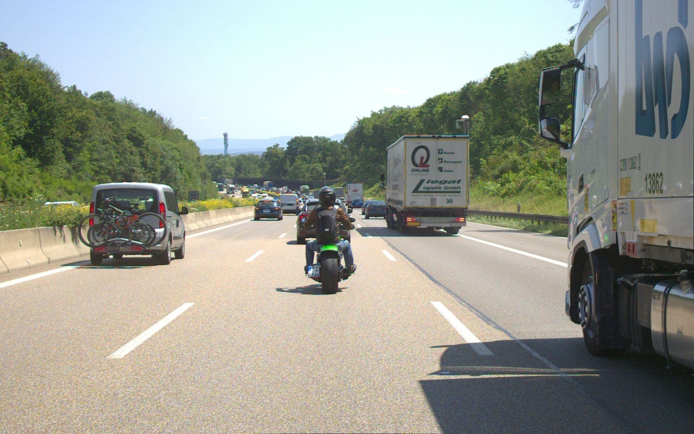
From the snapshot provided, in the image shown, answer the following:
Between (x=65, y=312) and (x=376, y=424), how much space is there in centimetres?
842

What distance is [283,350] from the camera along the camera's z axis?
39.3 ft

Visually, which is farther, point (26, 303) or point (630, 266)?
point (26, 303)

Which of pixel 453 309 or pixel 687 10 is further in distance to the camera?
pixel 453 309

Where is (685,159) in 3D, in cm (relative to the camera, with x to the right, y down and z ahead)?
(232, -36, 840)

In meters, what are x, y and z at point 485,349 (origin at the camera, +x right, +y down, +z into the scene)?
(1.38, 1.32, 12.08)

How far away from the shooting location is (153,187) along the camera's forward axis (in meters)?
26.6

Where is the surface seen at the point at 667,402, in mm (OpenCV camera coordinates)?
(2354, 1377, 9034)

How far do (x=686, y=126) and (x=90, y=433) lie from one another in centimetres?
445

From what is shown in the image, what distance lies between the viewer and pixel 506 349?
477 inches

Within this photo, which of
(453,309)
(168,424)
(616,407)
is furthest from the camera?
(453,309)

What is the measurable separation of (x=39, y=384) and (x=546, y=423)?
413 centimetres

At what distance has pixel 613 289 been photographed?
11282 mm

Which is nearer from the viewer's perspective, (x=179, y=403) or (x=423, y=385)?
(x=179, y=403)

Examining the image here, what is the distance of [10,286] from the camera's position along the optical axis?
20145mm

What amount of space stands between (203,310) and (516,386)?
709cm

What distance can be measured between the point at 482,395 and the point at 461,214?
3950cm

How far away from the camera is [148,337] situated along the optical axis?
1304cm

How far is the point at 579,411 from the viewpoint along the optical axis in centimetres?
861

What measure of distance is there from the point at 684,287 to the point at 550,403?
58.4 inches

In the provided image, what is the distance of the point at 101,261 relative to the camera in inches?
1056

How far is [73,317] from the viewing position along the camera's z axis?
1506cm

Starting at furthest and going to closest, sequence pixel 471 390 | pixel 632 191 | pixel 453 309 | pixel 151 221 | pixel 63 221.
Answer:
pixel 63 221
pixel 151 221
pixel 453 309
pixel 632 191
pixel 471 390
